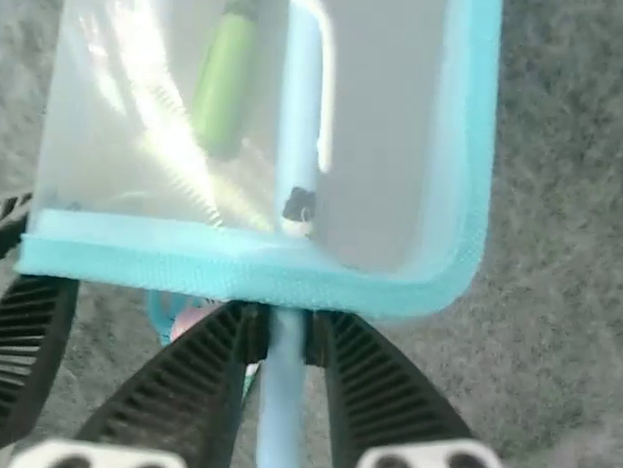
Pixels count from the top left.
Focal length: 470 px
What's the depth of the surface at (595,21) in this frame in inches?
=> around 7.8 inches
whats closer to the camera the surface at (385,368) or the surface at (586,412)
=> the surface at (385,368)
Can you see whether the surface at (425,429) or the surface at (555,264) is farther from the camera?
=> the surface at (555,264)
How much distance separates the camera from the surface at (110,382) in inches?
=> around 9.8 inches
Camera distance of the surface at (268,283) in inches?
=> around 4.9 inches
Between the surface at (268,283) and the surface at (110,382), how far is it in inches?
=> around 6.7 inches
